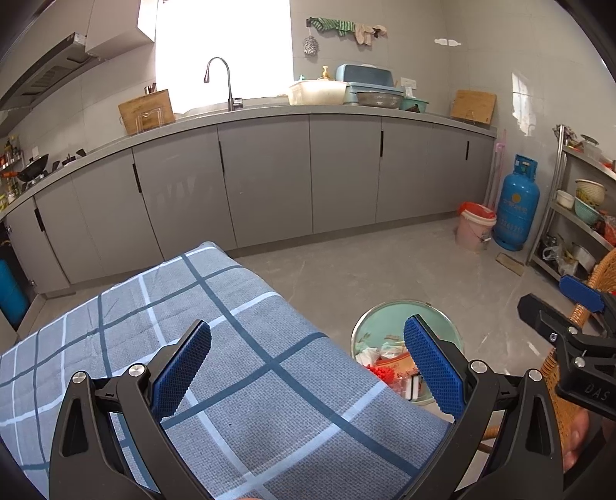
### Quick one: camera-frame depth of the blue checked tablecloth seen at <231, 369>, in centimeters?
roughly 25.0 cm

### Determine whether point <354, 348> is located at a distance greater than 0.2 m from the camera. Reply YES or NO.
YES

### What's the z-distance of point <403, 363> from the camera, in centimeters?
roughly 41.8 cm

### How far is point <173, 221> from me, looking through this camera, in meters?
roughly 1.066 m

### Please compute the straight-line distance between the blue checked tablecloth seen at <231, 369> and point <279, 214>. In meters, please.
roughly 1.040 m

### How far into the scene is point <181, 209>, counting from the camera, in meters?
roughly 1.046 m

